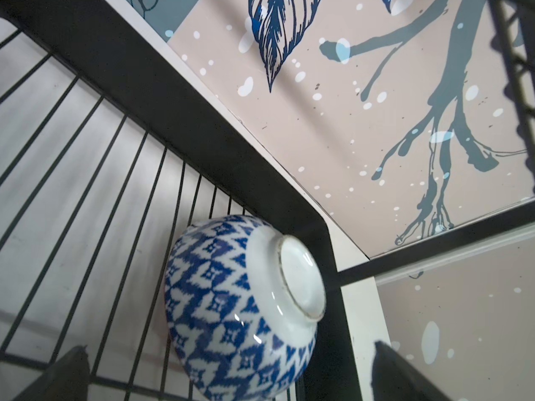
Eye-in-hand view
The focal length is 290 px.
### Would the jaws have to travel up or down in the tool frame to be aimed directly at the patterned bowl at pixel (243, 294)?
down

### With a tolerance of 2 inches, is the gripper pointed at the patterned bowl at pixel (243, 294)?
yes

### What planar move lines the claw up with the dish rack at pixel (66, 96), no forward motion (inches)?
left: 4.1 and up: 2.4

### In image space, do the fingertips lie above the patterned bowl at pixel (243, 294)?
no

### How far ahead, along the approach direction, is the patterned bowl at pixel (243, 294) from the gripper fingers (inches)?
1.9

